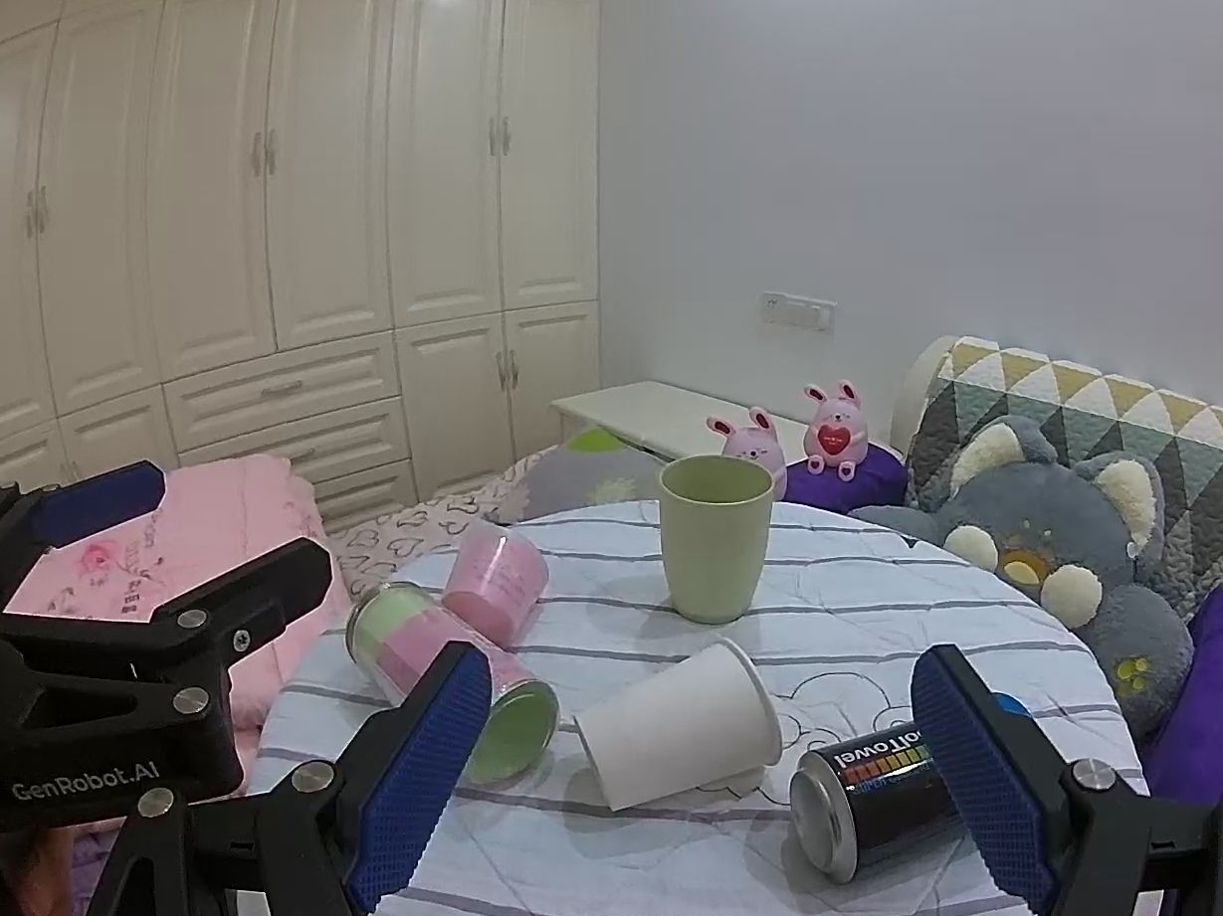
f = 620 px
<question>When painting this scene from back to front, would the green cup at (695, 519) be painted after the white paper cup at (700, 721)? Format: JSON</question>
<answer>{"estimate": "no"}</answer>
<question>If someone denied that the green cup at (695, 519) is nearer the camera than the white paper cup at (700, 721), would they be wrong or right? Format: JSON</question>
<answer>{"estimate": "right"}</answer>
